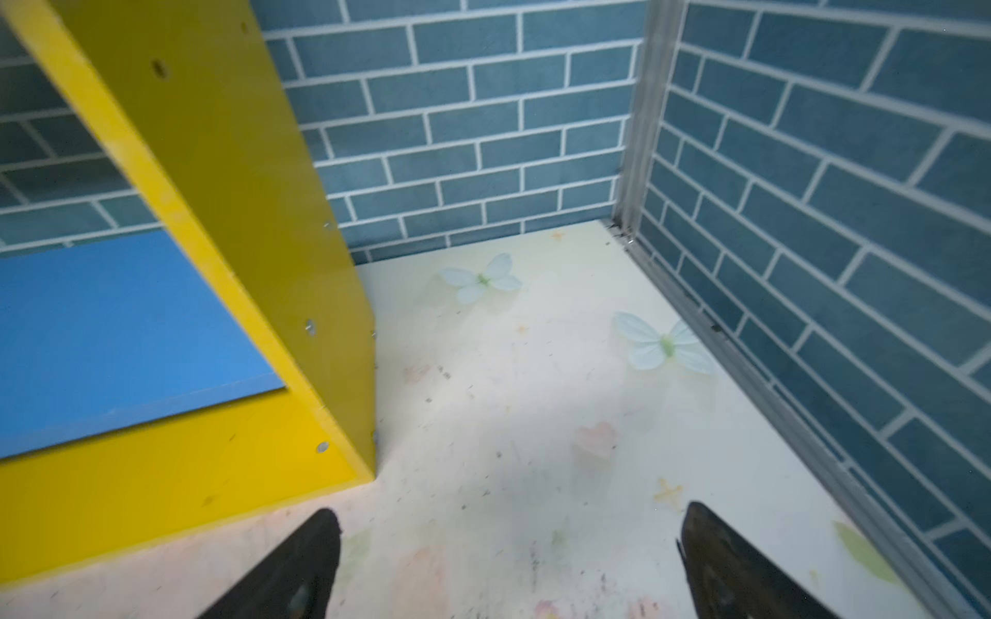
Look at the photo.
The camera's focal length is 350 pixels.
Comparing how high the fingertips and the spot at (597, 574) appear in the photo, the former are higher.
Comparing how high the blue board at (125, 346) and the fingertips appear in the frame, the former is higher.
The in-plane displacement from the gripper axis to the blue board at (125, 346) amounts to 231 millimeters left and 22 millimeters down.
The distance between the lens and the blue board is 216 millimeters.
